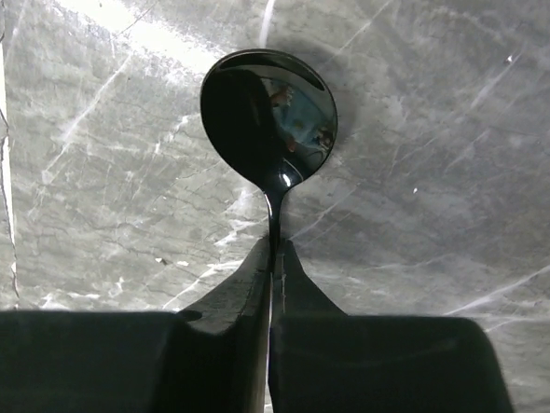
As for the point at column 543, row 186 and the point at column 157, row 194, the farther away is the point at column 157, row 194.
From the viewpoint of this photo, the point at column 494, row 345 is 16.8 centimeters away.
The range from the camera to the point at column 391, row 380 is 3.0 centimeters.
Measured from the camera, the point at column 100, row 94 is 12.3 centimeters away.
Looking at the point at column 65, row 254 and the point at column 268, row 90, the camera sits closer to the point at column 268, row 90.
